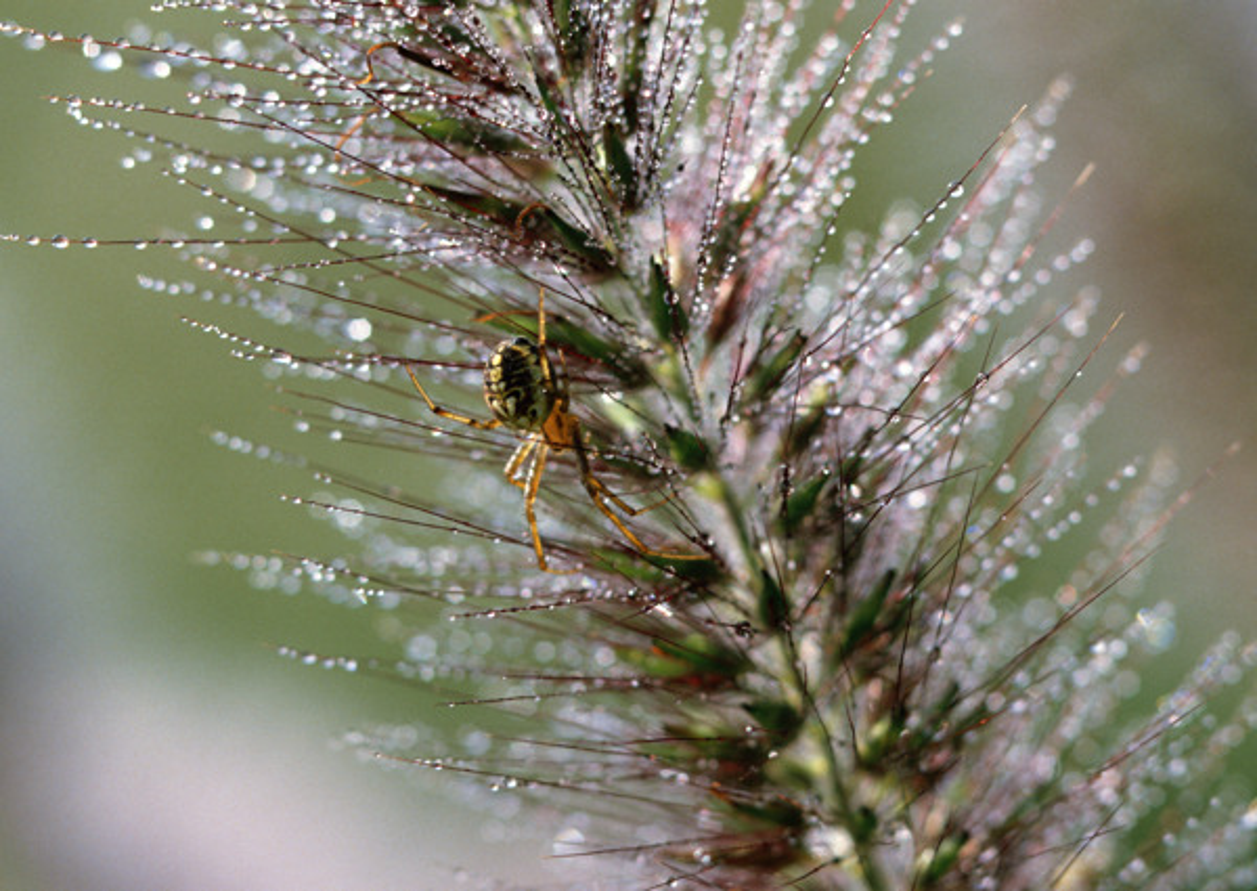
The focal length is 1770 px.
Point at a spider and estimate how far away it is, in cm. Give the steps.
Pixel: (541, 430)
Endpoints: (489, 357), (650, 556)
Size in pixels = √((650 - 489)² + (556 - 357)²) = 256 px
Actual size ≈ 1.1 cm
Depth = focal length × actual size / size in pixels = 1770 × 1.1 / 256 = 7.6 cm
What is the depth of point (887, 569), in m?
0.082
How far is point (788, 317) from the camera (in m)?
0.081
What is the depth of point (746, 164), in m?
0.082
